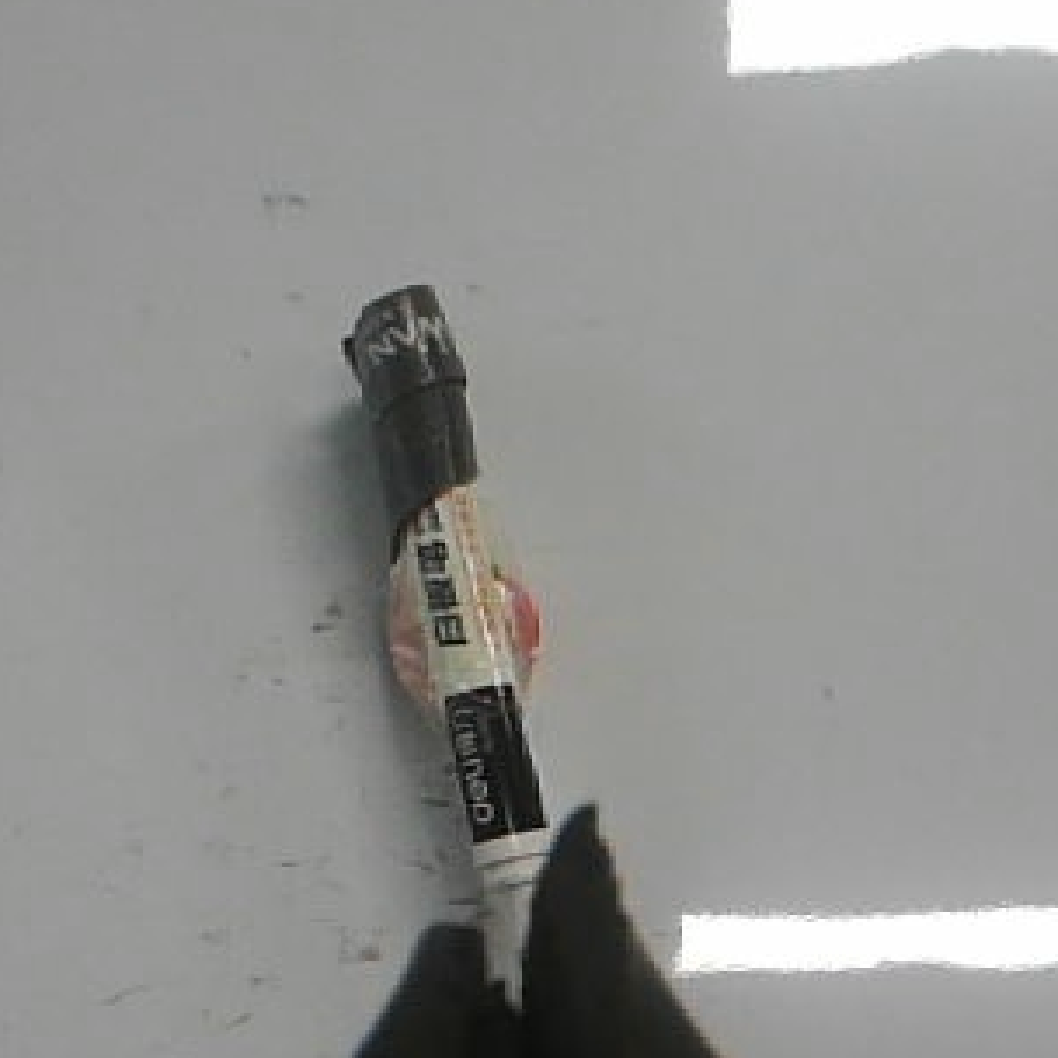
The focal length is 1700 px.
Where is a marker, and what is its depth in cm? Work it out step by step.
Pixel: (468, 624)
Endpoints: (393, 658), (537, 615)
Span in pixels = √((537 - 393)² + (658 - 615)²) = 150 px
Physical span ≈ 2.9 cm
Distance = focal length · physical span / span in pixels = 1700 · 2.9 / 150 = 32.9 cm
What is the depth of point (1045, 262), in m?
0.36
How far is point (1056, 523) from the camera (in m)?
0.35
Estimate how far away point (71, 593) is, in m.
0.35
